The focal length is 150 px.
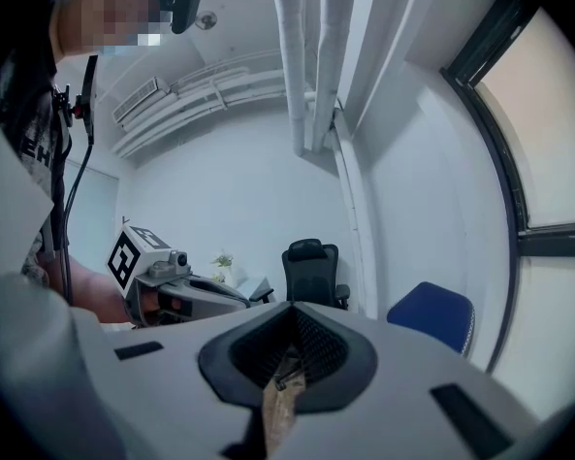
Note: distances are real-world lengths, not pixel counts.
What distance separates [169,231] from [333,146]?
2.129 metres

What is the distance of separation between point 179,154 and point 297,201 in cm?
180.3

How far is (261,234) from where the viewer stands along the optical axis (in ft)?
4.937

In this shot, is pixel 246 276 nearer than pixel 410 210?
No

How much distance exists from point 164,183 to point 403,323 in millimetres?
2756

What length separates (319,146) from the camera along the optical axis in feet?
4.486

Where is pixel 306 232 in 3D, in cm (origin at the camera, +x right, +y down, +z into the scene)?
(19.6, 2.4, 146.7)

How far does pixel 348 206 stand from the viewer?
1.071 meters

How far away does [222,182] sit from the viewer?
62.34 inches

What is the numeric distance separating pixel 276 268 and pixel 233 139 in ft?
5.371

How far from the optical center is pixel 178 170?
5.445ft

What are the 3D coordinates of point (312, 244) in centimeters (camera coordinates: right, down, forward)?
(21.7, 12.1, 124.3)

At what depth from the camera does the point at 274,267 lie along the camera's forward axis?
4.817 ft

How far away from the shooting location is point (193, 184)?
5.319 feet

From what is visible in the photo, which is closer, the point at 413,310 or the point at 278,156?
the point at 413,310

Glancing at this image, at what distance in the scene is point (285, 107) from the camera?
1.582 metres

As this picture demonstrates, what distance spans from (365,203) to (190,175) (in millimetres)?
1984

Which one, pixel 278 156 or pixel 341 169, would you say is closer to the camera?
pixel 341 169

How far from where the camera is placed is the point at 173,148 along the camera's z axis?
1.698 meters

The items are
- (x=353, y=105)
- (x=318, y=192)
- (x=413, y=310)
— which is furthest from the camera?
(x=318, y=192)

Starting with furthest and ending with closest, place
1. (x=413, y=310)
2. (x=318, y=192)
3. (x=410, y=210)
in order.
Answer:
(x=318, y=192)
(x=410, y=210)
(x=413, y=310)

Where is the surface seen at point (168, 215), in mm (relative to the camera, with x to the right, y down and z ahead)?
(-1580, -191, 1635)

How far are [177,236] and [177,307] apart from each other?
1.926 metres
